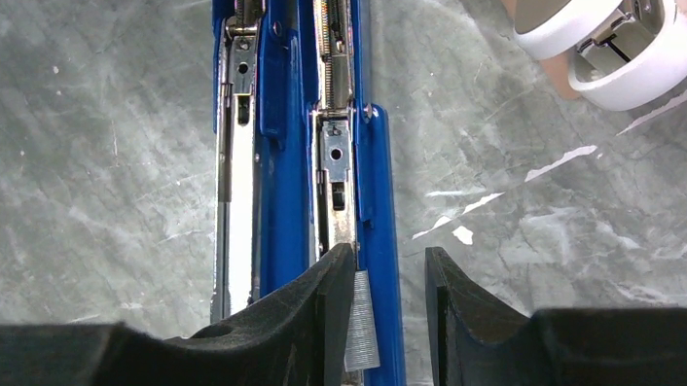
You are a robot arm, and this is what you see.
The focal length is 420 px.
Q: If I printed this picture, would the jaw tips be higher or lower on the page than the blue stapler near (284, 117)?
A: lower
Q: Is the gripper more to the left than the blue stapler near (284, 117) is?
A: no
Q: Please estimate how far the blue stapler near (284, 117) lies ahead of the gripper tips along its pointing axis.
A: about 56 millimeters
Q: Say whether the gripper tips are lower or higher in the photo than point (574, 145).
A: lower
